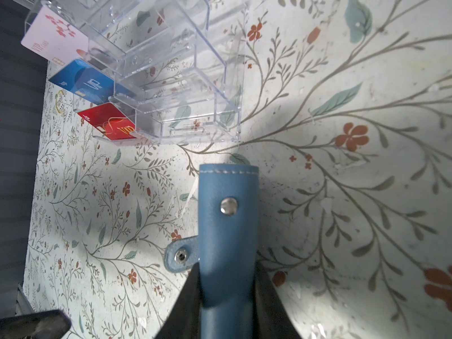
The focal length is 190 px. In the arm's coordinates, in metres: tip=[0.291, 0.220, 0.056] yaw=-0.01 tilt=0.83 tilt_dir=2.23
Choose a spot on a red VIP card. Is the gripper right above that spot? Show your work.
Red VIP card: pixel (109, 123)
Where the gripper would land: (264, 251)
Gap right in the picture ~ -0.168 m
Gap up in the picture ~ 0.111 m
Picture right, in the arm's axes = (cos(yaw), sin(yaw)) = (cos(-0.01), sin(-0.01)) = (1.000, -0.010)
Picture up, in the arm's axes = (-sin(yaw), cos(yaw)) = (0.010, 1.000)
Move = gap right * picture right + gap up * picture up = -0.168 * (1.000, -0.010) + 0.111 * (0.010, 1.000) = (-0.167, 0.113) m
Target = tip + move = (0.291, 0.220) + (-0.167, 0.113) = (0.124, 0.333) m
Length of the move = sqrt((-0.167)**2 + 0.113**2) = 0.202 m
Lined up (within 0.02 m)? 0.202 >= 0.02, so no
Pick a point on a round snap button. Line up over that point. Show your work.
Round snap button: pixel (228, 206)
Where the gripper would land: (264, 251)
Gap right in the picture ~ 0.016 m (as if seen from straight overhead; perspective puts the point's pixel left of the landing spot)
Gap up in the picture ~ 0.032 m
Picture right, in the arm's axes = (cos(yaw), sin(yaw)) = (cos(-0.01), sin(-0.01)) = (1.000, -0.010)
Picture up, in the arm's axes = (-sin(yaw), cos(yaw)) = (0.010, 1.000)
Move = gap right * picture right + gap up * picture up = 0.016 * (1.000, -0.010) + 0.032 * (0.010, 1.000) = (0.016, 0.032) m
Target = tip + move = (0.291, 0.220) + (0.016, 0.032) = (0.307, 0.252) m
Length of the move = sqrt(0.016**2 + 0.032**2) = 0.036 m
Lined up already (within 0.02 m)? 0.036 >= 0.02, so no
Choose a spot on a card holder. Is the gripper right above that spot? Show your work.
Card holder: pixel (226, 235)
Where the gripper would land: (264, 251)
Gap right in the picture ~ 0.014 m (as if seen from straight overhead; perspective puts the point's pixel left of the landing spot)
Gap up in the picture ~ 0.022 m
Picture right, in the arm's axes = (cos(yaw), sin(yaw)) = (cos(-0.01), sin(-0.01)) = (1.000, -0.010)
Picture up, in the arm's axes = (-sin(yaw), cos(yaw)) = (0.010, 1.000)
Move = gap right * picture right + gap up * picture up = 0.014 * (1.000, -0.010) + 0.022 * (0.010, 1.000) = (0.014, 0.022) m
Target = tip + move = (0.291, 0.220) + (0.014, 0.022) = (0.305, 0.242) m
Length of the move = sqrt(0.014**2 + 0.022**2) = 0.026 m
Lined up (within 0.02 m)? 0.026 >= 0.02, so no
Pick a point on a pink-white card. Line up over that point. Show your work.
Pink-white card: pixel (56, 40)
Where the gripper would land: (264, 251)
Gap right in the picture ~ -0.157 m
Gap up in the picture ~ 0.165 m
Picture right, in the arm's axes = (cos(yaw), sin(yaw)) = (cos(-0.01), sin(-0.01)) = (1.000, -0.010)
Picture up, in the arm's axes = (-sin(yaw), cos(yaw)) = (0.010, 1.000)
Move = gap right * picture right + gap up * picture up = -0.157 * (1.000, -0.010) + 0.165 * (0.010, 1.000) = (-0.155, 0.167) m
Target = tip + move = (0.291, 0.220) + (-0.155, 0.167) = (0.136, 0.387) m
Length of the move = sqrt((-0.155)**2 + 0.167**2) = 0.228 m
Lined up already (within 0.02 m)? 0.228 >= 0.02, so no
